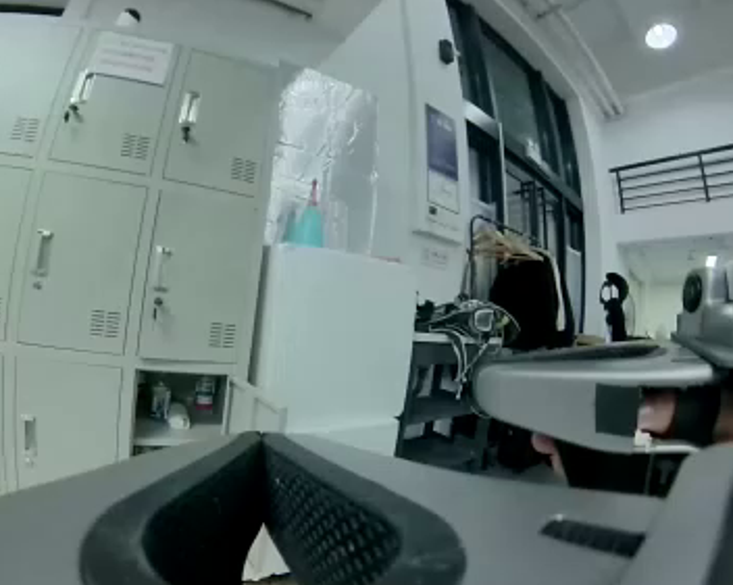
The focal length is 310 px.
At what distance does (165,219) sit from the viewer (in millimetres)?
597

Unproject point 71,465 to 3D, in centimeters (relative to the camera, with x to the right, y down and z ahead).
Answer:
(-63.0, 41.9, 45.3)

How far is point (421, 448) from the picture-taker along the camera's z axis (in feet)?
5.382

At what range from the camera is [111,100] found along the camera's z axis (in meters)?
0.493

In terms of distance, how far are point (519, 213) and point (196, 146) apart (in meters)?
3.526

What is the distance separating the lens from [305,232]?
33.21 inches

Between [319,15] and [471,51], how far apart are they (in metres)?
2.620

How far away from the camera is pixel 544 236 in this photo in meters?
3.608

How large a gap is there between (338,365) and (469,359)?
2.161 ft

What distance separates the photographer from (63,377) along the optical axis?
0.453m

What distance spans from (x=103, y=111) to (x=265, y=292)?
609 millimetres

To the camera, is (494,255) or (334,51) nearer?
(334,51)

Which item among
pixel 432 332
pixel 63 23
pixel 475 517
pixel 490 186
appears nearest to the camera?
pixel 475 517

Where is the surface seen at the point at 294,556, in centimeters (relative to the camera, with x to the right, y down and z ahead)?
(-1.7, 8.6, 8.3)

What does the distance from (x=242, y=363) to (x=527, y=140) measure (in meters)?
4.099

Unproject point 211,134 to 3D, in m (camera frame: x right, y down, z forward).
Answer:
(-0.364, -0.402, 0.660)

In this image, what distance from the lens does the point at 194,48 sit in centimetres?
61.7

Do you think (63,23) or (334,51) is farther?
(334,51)

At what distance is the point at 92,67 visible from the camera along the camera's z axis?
45.2cm

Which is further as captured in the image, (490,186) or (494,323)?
(490,186)

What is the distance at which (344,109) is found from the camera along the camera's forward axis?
1024 mm

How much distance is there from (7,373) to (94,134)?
58.6 centimetres

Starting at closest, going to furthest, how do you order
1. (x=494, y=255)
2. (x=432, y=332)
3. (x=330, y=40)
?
(x=432, y=332), (x=330, y=40), (x=494, y=255)
